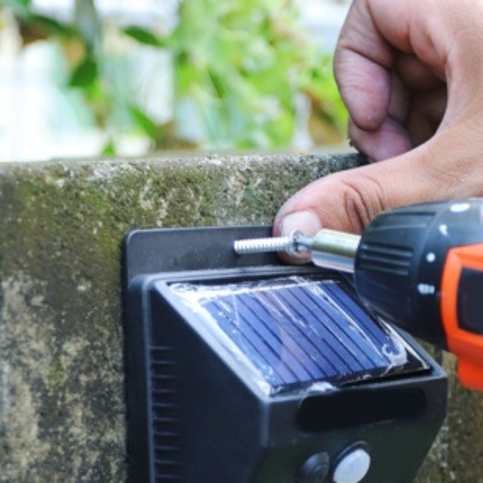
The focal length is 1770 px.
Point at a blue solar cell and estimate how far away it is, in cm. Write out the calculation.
Position in the image: (305, 332)
Edges: (189, 297), (424, 366)
Apparent size = √((424 − 189)² + (366 − 297)²) = 245 px
Real size ≈ 7.5 cm
Depth = focal length × real size / apparent size = 1770 × 7.5 / 245 = 54.2 cm
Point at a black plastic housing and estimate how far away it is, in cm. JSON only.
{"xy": [239, 441], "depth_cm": 51.5}
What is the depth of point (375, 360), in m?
0.545
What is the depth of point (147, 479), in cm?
54.2
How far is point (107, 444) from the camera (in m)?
0.541
